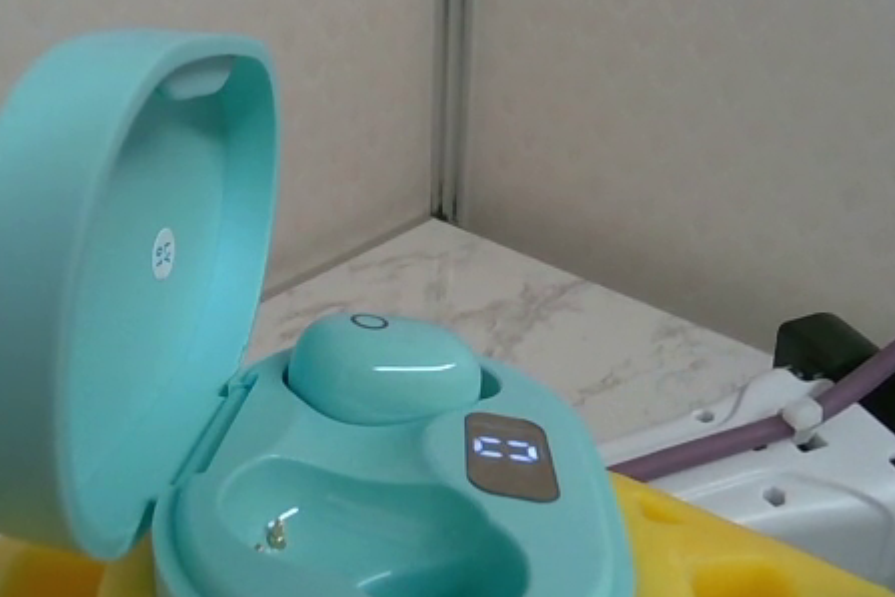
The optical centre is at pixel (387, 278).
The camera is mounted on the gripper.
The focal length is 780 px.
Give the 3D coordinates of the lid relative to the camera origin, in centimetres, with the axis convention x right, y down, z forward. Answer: (-1.7, -1.1, 5.1)
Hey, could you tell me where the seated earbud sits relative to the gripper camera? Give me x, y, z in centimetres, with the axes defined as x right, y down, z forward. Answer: (-0.2, 0.9, 7.9)
